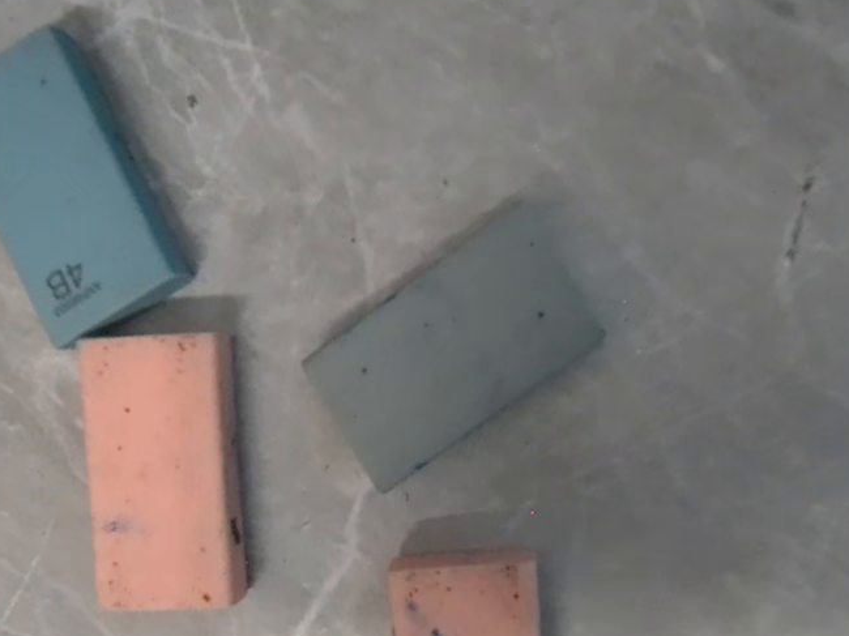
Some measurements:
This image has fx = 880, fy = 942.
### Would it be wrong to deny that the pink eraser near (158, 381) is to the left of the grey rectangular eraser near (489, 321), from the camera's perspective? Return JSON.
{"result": "yes"}

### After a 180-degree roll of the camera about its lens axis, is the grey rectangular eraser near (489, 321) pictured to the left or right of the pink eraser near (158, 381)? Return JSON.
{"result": "left"}

